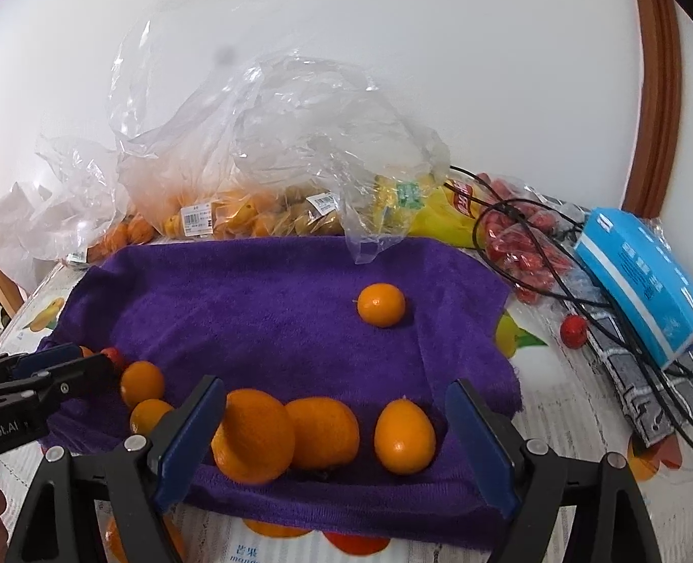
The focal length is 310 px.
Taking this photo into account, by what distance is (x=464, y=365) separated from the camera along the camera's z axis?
0.527 ft

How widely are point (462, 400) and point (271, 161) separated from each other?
0.273m

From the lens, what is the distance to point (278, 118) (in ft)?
0.842

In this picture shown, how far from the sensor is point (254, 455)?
0.103 metres

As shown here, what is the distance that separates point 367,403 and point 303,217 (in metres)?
0.206

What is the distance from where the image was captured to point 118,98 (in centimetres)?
14.6

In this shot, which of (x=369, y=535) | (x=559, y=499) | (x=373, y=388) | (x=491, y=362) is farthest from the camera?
(x=373, y=388)

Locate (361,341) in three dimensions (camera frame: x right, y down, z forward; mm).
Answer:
(11, 43, 219)

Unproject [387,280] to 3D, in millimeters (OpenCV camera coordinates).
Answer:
(35, -1, 263)

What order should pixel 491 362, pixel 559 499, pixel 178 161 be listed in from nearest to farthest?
1. pixel 559 499
2. pixel 491 362
3. pixel 178 161

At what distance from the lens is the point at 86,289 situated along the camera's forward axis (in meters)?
0.222

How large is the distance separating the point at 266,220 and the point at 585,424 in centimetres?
34.9

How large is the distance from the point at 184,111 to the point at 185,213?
0.637 feet

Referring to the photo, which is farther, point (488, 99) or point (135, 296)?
point (488, 99)

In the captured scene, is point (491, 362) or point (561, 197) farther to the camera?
point (561, 197)

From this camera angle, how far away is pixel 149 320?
0.795ft

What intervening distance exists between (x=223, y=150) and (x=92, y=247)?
227 mm

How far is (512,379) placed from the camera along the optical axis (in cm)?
14.1

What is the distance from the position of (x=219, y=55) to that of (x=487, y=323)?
43.7 cm

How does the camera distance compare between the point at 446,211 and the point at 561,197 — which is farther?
the point at 561,197

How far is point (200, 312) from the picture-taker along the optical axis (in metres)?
0.249

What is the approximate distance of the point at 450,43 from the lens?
0.287m

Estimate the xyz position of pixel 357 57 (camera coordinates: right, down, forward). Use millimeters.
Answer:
(17, -275, 311)
